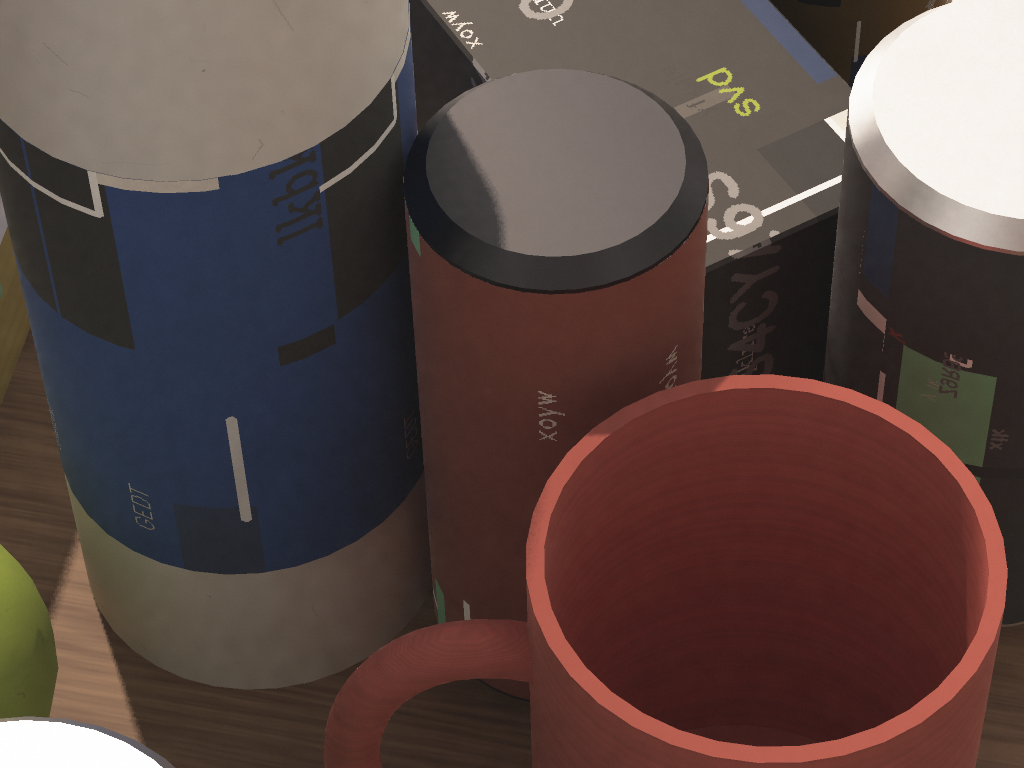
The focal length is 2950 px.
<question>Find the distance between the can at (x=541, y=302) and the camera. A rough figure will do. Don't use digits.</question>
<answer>fifty centimetres</answer>
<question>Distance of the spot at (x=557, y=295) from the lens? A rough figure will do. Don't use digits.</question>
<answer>fifty centimetres</answer>
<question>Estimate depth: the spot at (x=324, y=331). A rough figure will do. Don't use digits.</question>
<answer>fifty-two centimetres</answer>
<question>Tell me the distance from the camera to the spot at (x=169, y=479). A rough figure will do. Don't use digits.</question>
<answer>fifty-five centimetres</answer>
